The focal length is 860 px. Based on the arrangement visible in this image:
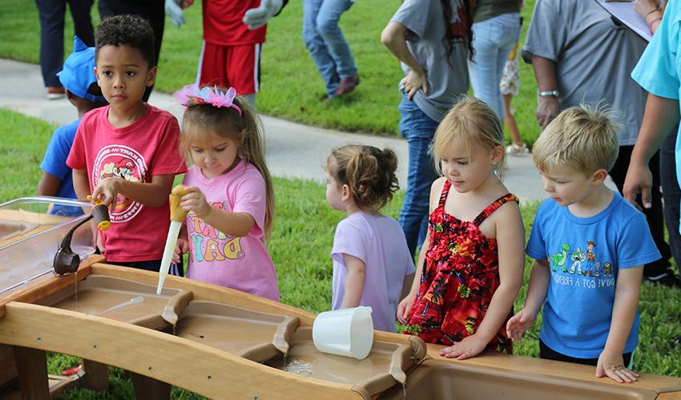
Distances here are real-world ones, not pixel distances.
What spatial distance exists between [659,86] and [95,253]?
224cm

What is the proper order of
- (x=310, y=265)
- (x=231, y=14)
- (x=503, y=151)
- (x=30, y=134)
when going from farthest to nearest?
(x=30, y=134) > (x=231, y=14) > (x=310, y=265) > (x=503, y=151)

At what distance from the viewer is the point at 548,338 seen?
2746 millimetres

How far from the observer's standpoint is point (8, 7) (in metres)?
13.4

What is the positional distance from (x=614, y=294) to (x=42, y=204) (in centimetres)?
201

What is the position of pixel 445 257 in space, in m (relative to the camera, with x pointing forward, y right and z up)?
(2.78, 0.34, -0.19)

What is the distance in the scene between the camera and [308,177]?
6.47 m

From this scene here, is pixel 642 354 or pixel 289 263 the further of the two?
pixel 289 263

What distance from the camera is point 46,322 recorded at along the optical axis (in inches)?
101

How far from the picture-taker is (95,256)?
3092 millimetres

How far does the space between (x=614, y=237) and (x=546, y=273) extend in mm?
301

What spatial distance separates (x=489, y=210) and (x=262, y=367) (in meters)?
0.89

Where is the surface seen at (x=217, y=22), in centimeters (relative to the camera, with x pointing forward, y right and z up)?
(625, -89, 130)

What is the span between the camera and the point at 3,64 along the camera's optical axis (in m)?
10.4

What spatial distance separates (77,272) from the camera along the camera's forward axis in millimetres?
2947

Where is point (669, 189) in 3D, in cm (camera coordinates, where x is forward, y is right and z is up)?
(362, 139, 5)

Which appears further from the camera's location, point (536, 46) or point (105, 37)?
point (536, 46)

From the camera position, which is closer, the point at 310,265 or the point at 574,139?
the point at 574,139

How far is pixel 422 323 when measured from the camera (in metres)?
2.83

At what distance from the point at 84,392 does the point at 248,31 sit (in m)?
3.45

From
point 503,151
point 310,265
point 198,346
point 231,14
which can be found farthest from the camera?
point 231,14

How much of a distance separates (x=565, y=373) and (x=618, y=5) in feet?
6.01

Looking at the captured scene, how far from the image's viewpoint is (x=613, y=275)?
2.54m
